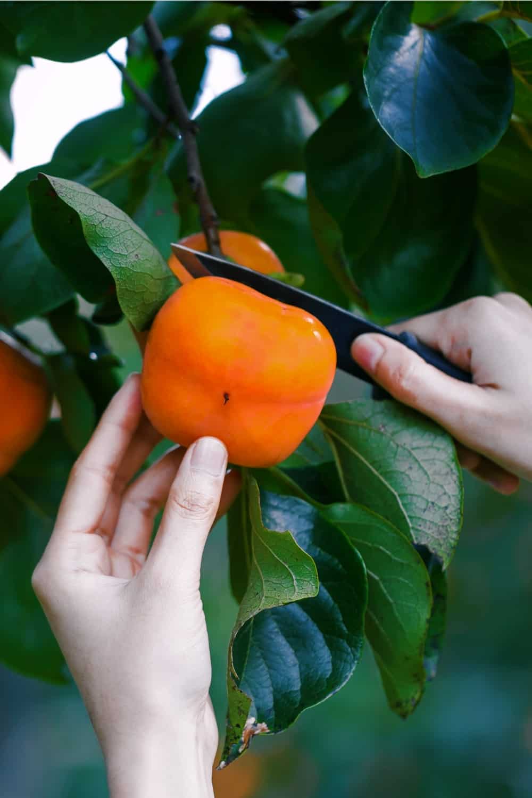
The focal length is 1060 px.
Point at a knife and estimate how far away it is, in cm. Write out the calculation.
Position in the image: (317, 309)
Endpoints: (172, 247), (471, 381)
Size in the image = √((471 - 172)² + (381 - 247)²) = 328 px
Actual size ≈ 14.4 cm
Distance = focal length × actual size / size in the image = 1060 × 14.4 / 328 = 46.5 cm
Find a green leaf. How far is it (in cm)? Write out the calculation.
Position in the image: (292, 622)
Endpoints: (227, 763), (313, 509)
Size in the image = √((313 - 227)² + (763 - 509)²) = 268 px
Actual size ≈ 10.3 cm
Distance = focal length × actual size / size in the image = 1060 × 10.3 / 268 = 40.7 cm
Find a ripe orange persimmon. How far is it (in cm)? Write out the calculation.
Position in the image: (236, 371)
Endpoints: (148, 334), (321, 406)
Size in the image = √((321 - 148)² + (406 - 334)²) = 187 px
Actual size ≈ 6.9 cm
Distance = focal length × actual size / size in the image = 1060 × 6.9 / 187 = 39.1 cm
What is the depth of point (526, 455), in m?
0.467
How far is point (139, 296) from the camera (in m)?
0.403
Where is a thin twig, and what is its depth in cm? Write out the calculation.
Position in the image: (186, 135)
Endpoints: (151, 16), (218, 253)
Size in the image = √((218 - 151)² + (253 - 16)²) = 246 px
Actual size ≈ 11.4 cm
Distance = focal length × actual size / size in the image = 1060 × 11.4 / 246 = 49.1 cm
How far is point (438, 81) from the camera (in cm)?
43.1
